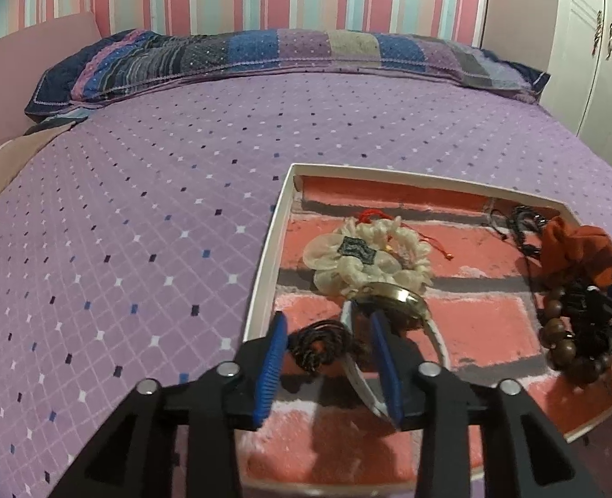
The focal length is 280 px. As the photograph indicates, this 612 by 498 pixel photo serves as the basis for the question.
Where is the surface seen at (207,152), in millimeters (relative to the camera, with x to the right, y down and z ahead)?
(-133, -128, 340)

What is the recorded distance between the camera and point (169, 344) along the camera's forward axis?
158 mm

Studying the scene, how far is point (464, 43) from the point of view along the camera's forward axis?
1.084 metres

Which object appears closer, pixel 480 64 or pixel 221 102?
pixel 221 102

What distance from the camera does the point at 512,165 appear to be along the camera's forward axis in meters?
0.340

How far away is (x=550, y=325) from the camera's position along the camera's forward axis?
14.2 centimetres

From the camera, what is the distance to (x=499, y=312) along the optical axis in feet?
0.549

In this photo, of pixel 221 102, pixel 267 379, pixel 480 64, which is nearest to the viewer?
pixel 267 379

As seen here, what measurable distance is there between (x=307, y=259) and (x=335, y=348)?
0.073 metres

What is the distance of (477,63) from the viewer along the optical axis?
30.53 inches

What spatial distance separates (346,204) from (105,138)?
1.728 ft

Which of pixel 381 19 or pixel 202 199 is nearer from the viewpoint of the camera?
pixel 202 199

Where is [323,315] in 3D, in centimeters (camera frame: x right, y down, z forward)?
(1.1, 4.2, 17.3)

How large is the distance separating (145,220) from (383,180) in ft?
0.773

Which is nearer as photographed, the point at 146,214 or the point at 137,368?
the point at 137,368

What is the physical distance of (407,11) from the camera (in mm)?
995

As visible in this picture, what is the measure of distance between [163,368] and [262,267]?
0.303ft

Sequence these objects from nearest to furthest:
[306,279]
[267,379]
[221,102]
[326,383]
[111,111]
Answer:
[267,379] < [326,383] < [306,279] < [221,102] < [111,111]

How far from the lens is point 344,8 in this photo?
40.02 inches

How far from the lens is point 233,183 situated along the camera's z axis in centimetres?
28.1

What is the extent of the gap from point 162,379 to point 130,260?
0.117 meters

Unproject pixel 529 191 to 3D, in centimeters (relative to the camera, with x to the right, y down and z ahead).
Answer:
(31.5, -8.2, 29.2)

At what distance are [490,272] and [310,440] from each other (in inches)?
7.41
